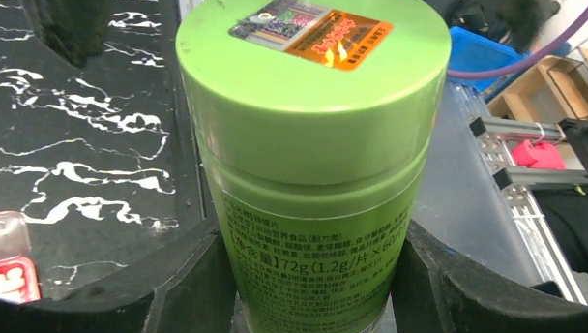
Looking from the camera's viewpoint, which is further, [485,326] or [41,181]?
[41,181]

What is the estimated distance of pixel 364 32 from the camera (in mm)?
72

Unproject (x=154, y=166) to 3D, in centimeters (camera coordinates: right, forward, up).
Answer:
(-14.9, 45.8, 0.0)

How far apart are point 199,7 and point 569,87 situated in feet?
7.565

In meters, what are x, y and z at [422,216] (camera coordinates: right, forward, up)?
(0.183, 0.588, -0.071)

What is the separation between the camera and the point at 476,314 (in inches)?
2.42

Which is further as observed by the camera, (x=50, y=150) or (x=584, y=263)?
(x=584, y=263)

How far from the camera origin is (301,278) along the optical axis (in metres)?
0.090

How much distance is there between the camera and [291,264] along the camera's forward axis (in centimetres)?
8.7

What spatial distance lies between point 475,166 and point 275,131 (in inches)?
28.10

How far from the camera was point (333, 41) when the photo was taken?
0.230 ft

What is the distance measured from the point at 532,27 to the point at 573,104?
7.250 ft

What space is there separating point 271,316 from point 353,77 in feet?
0.223

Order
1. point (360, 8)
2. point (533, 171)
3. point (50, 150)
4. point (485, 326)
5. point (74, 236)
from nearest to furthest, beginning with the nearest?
point (485, 326) → point (360, 8) → point (74, 236) → point (50, 150) → point (533, 171)

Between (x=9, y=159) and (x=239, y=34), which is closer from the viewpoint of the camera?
(x=239, y=34)

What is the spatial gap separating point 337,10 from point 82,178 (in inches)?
15.98

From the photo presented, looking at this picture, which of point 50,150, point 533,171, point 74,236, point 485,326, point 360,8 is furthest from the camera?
point 533,171

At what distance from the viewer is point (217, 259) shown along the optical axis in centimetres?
11.1

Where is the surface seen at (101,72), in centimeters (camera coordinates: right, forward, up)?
(-22.1, 49.2, 10.9)

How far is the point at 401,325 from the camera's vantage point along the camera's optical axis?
11.5 cm

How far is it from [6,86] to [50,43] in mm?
432

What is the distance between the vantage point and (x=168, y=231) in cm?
42.9

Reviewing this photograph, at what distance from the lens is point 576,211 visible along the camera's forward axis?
0.766m
